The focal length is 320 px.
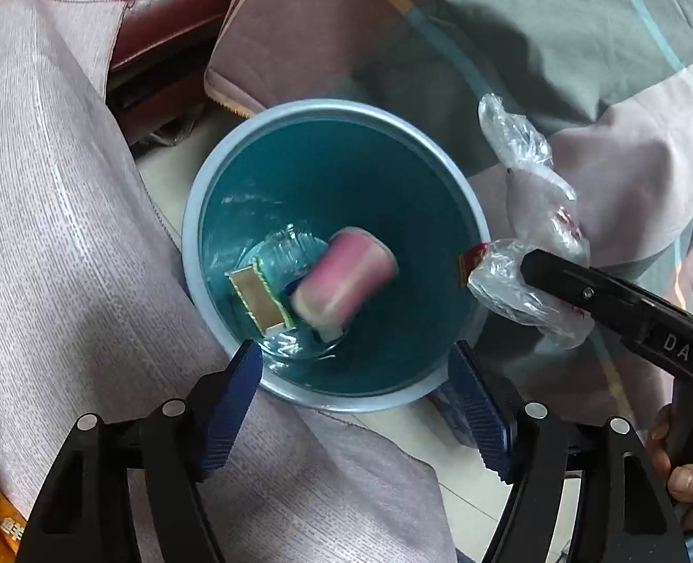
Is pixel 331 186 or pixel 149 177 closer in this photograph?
pixel 331 186

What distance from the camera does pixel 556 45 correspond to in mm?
151

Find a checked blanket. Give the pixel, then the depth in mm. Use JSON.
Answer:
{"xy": [518, 32], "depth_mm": 155}

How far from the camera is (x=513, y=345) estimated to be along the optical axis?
1.100 feet

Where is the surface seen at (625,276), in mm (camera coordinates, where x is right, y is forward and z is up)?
(240, 197, 0)

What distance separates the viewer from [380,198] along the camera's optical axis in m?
0.328

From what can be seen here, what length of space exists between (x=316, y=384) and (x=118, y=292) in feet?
0.466

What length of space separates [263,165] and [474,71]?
0.194m

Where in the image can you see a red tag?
(471, 261)

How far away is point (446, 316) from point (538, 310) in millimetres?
124

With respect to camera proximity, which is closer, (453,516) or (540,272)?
(540,272)

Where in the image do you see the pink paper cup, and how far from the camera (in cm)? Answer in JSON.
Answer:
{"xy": [345, 277], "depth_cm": 29.7}

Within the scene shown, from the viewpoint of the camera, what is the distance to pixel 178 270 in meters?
0.169

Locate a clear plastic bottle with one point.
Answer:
(284, 250)

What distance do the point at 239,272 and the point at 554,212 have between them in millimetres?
245

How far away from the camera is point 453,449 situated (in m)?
0.677

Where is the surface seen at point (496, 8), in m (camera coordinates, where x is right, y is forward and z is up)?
(0.110, 0.150, 0.199)

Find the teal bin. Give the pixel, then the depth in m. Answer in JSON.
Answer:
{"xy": [206, 219], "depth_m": 0.195}

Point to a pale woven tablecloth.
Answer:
(50, 240)

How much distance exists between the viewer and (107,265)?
0.104 metres

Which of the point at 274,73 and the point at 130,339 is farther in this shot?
the point at 274,73

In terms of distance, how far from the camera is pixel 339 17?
0.217 metres

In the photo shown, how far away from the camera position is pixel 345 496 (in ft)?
0.420
